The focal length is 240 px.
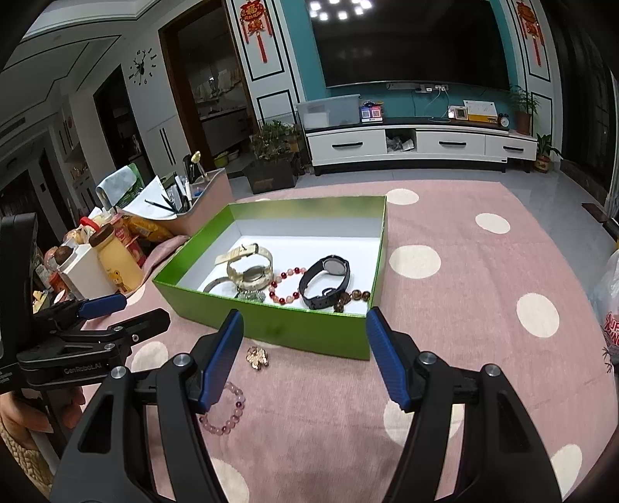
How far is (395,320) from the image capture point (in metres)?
0.236

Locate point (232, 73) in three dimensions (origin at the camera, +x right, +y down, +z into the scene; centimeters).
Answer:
(-124.1, -298.3, 304.3)

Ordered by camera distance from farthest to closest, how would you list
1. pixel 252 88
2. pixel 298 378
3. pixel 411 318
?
pixel 252 88, pixel 411 318, pixel 298 378

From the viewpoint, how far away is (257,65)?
1611 millimetres

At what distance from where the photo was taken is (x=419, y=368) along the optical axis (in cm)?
7.0

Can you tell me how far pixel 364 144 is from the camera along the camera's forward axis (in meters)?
1.626

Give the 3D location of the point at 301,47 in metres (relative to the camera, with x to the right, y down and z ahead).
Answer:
(-0.035, -1.711, 1.449)

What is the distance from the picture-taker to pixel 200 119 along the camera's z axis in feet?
8.152

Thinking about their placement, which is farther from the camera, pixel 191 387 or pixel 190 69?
pixel 190 69

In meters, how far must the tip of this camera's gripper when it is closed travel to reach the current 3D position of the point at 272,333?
0.115

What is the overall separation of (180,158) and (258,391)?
2.922m

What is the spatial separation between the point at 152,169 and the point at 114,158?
3.347 ft

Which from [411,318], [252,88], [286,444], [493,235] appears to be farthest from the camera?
[252,88]

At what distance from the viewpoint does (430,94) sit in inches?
57.46

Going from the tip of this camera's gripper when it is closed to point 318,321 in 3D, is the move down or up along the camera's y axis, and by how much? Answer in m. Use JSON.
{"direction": "down", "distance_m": 0.020}

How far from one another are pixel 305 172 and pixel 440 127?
1.192 m

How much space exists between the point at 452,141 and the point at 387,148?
53.3cm

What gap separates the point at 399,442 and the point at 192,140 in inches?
113.99

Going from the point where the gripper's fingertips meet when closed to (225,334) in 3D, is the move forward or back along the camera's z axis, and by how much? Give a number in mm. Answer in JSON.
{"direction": "back", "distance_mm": 34}

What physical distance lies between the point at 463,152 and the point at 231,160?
3.061m

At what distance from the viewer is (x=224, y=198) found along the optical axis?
1.852 ft

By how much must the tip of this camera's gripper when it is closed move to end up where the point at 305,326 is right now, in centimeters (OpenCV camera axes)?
(-0.2, 2.7, 6.7)

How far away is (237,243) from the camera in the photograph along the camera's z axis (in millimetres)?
430

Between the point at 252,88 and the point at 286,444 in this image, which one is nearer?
the point at 286,444

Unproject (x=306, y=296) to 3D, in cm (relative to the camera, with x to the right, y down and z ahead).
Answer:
(0.1, 5.6, 29.1)

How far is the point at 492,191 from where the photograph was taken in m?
0.396

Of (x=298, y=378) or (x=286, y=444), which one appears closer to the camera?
(x=286, y=444)
